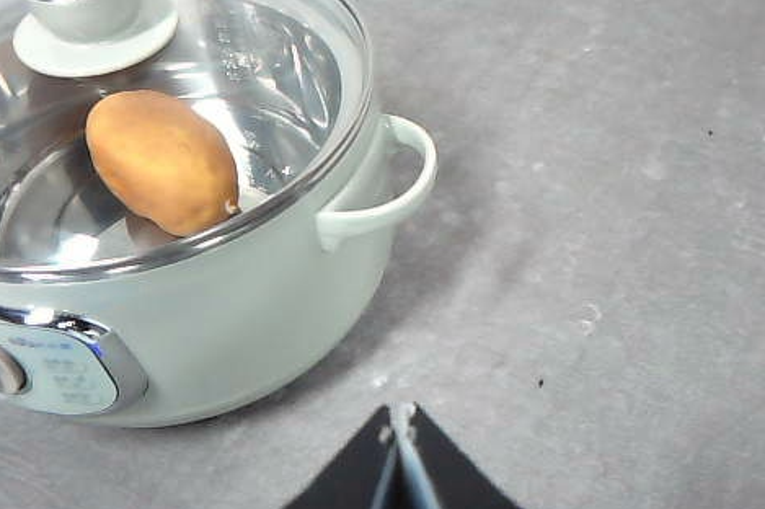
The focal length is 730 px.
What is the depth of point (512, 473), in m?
0.363
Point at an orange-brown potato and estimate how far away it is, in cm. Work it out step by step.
Position in the image: (162, 162)
Endpoints: (122, 201), (204, 120)
Apparent size = sqrt((204 - 122)^2 + (201 - 120)^2) = 115 px
Real size ≈ 6.0 cm
Distance from the camera = focal length * real size / apparent size = 730 * 6.0 / 115 = 38.1 cm
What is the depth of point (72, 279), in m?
0.277
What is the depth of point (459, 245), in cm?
45.7
